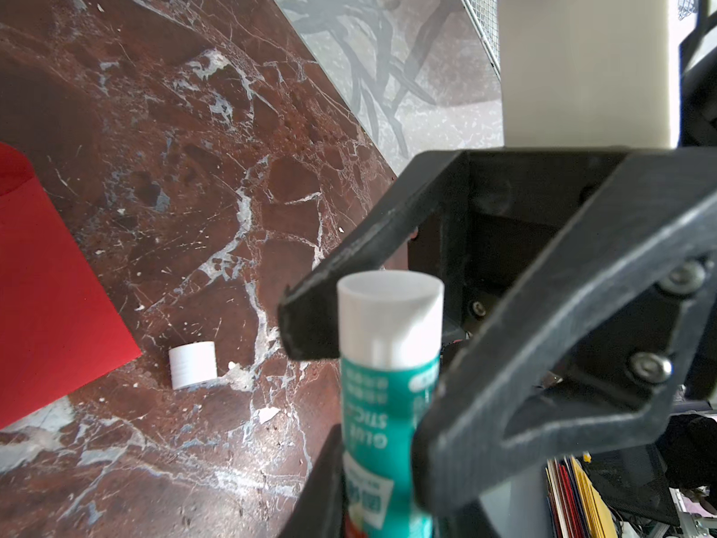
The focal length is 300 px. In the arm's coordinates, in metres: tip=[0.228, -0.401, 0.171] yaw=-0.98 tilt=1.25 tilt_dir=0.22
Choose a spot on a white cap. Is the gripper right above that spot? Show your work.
White cap: pixel (193, 357)
Spot straight below the gripper: (195, 466)
Gap right in the image ≈ -0.027 m
Gap up in the image ≈ 0.049 m
Image right, in the arm's axes = (cos(yaw), sin(yaw)) = (cos(-0.98), sin(-0.98)) = (0.557, -0.830)
Image up, in the arm's axes = (-sin(yaw), cos(yaw)) = (0.830, 0.557)
Move = gap right × image right + gap up × image up = -0.027 × (0.557, -0.830) + 0.049 × (0.830, 0.557) = (0.026, 0.050) m
New position = tip + move = (0.228, -0.401) + (0.026, 0.050) = (0.254, -0.351) m
Distance to move = √(0.026² + 0.050²) = 0.056 m
Lined up (within 0.02 m)? 0.056 ≥ 0.02, so no
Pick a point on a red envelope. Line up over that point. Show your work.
Red envelope: pixel (47, 337)
Spot straight below the gripper: (195, 466)
Gap right in the image ≈ -0.090 m
Gap up in the image ≈ 0.047 m
Image right, in the arm's axes = (cos(yaw), sin(yaw)) = (cos(-0.98), sin(-0.98)) = (0.557, -0.830)
Image up, in the arm's axes = (-sin(yaw), cos(yaw)) = (0.830, 0.557)
Move = gap right × image right + gap up × image up = -0.090 × (0.557, -0.830) + 0.047 × (0.830, 0.557) = (-0.011, 0.101) m
New position = tip + move = (0.228, -0.401) + (-0.011, 0.101) = (0.217, -0.300) m
Distance to move = √((-0.011)² + 0.101²) = 0.102 m
Lined up before moving (within 0.02 m)? 0.102 ≥ 0.02, so no
